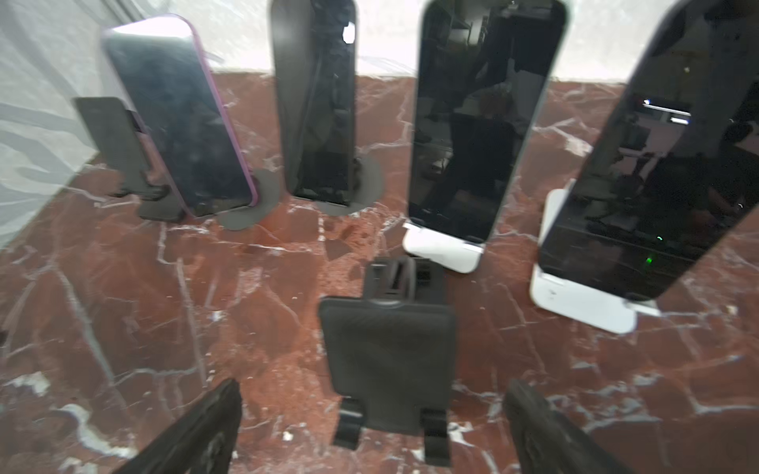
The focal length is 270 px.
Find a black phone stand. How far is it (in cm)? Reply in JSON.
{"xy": [391, 330], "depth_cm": 13.0}
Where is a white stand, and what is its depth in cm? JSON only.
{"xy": [457, 254], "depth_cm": 23.5}
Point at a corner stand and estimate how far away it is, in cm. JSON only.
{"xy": [370, 188], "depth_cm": 29.7}
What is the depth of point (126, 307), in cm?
28.1
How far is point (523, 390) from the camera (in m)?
0.085
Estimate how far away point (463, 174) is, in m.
0.185
